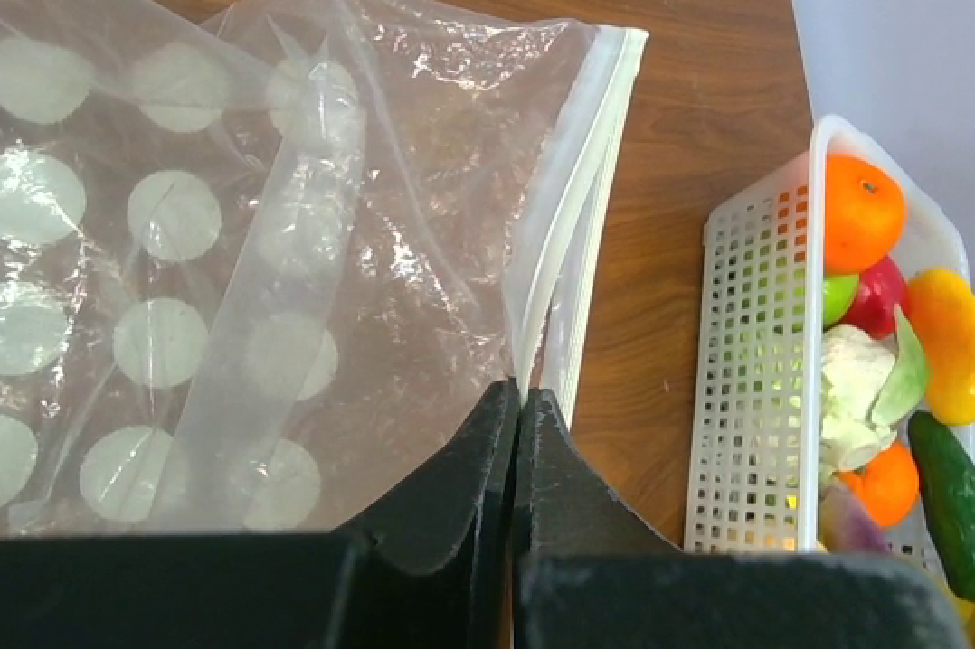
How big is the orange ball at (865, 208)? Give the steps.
Actual size: about 6.6 cm
Endpoints: (865, 161), (865, 268)
Apparent size = 268 - 161 = 107 px
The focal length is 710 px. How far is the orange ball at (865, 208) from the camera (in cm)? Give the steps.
Distance from the camera = focal length * actual size / apparent size = 710 * 6.6 / 107 = 43.8 cm
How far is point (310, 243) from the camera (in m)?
0.287
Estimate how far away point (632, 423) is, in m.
0.423
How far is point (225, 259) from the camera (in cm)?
27.0
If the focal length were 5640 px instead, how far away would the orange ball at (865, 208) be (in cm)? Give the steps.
Distance from the camera = focal length * actual size / apparent size = 5640 * 6.6 / 107 = 347.9 cm
